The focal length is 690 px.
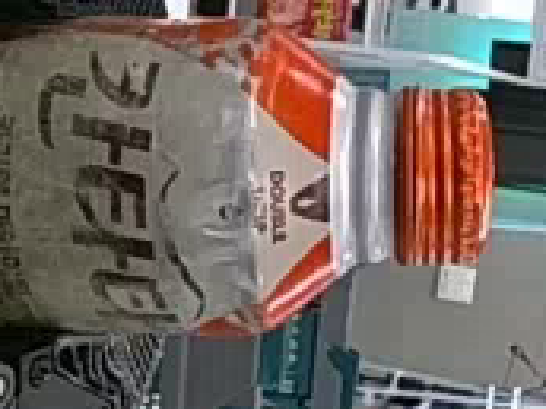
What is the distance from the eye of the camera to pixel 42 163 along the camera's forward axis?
15.0 cm

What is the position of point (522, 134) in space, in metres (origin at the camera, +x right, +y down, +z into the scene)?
(0.573, -0.161, 1.510)

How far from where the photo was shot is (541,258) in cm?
224.0

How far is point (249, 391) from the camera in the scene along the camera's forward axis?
0.340 meters

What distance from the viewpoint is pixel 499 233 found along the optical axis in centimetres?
227.0

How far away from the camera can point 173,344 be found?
0.343 meters

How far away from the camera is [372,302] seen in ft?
7.993

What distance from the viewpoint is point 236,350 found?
33.7cm

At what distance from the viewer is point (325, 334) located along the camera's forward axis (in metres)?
0.635

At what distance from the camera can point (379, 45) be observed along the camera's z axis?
1.393m
